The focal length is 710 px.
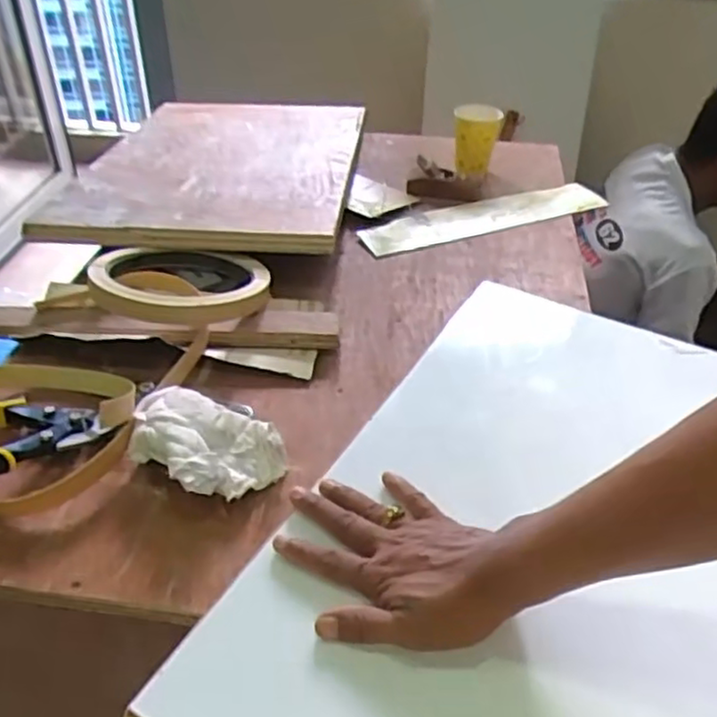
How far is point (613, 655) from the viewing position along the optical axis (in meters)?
0.467

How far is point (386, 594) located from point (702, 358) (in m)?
0.428

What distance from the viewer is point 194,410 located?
0.607m

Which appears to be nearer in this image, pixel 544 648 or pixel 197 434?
pixel 544 648

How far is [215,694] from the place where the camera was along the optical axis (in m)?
0.435

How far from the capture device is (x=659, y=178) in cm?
135.7

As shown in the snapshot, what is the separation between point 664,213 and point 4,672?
1244 millimetres

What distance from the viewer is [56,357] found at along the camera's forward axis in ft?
2.383

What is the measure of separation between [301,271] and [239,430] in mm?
312

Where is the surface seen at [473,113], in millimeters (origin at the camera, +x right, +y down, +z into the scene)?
(172, -367, 1063)

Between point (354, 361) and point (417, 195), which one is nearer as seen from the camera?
point (354, 361)

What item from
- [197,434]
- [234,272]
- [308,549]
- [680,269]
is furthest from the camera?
[680,269]

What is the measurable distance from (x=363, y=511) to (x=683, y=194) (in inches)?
42.53

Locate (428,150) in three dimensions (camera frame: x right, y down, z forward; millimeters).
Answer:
(121, -358, 1224)

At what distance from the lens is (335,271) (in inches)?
34.71

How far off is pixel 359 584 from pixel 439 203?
0.663 meters

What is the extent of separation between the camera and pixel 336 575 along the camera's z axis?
49.7 centimetres

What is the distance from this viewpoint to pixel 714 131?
1.313m

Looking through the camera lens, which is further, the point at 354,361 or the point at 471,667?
the point at 354,361

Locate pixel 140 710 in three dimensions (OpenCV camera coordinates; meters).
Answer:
(-0.132, 0.213, 0.430)

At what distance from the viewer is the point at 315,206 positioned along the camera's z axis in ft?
2.915

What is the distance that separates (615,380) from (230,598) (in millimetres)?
425

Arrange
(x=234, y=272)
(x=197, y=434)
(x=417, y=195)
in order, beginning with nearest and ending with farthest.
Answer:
(x=197, y=434)
(x=234, y=272)
(x=417, y=195)
